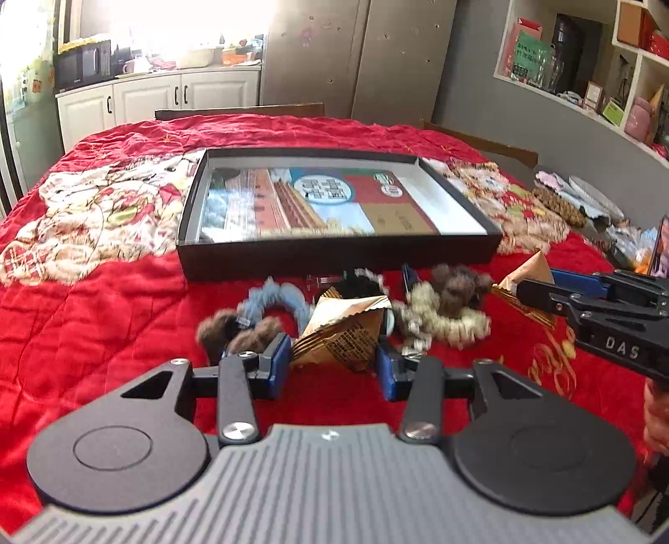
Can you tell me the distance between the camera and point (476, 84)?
1.217 m

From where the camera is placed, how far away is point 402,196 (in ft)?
1.321

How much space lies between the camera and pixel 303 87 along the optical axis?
1.302m

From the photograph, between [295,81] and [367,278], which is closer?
[367,278]

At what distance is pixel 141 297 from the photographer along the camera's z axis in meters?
0.222

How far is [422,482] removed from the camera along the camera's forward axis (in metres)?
0.044

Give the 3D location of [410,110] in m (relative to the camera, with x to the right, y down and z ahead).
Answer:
(0.422, -0.827, 1.473)

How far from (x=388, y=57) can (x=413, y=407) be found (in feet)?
5.300

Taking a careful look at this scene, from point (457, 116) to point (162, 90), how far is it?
65.04 inches

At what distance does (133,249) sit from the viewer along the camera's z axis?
26.2 centimetres

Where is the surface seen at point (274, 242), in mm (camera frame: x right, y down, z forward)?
(-44, -18, 238)

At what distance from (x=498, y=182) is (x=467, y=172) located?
2.80 inches

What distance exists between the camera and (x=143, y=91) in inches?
53.36

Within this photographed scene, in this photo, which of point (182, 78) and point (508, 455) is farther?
point (182, 78)

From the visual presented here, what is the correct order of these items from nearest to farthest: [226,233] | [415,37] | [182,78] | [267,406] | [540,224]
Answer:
[267,406] < [226,233] < [540,224] < [415,37] < [182,78]

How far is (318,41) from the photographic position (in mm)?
1160

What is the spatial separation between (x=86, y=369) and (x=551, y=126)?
137.8 centimetres

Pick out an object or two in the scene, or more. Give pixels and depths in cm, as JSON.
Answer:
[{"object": "open black box", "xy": [335, 255], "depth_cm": 26.2}, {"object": "gold pyramid packet", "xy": [342, 334], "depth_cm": 13.2}, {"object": "red quilt", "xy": [91, 309], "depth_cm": 20.1}, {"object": "colourful sheet", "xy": [317, 201], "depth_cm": 36.4}]
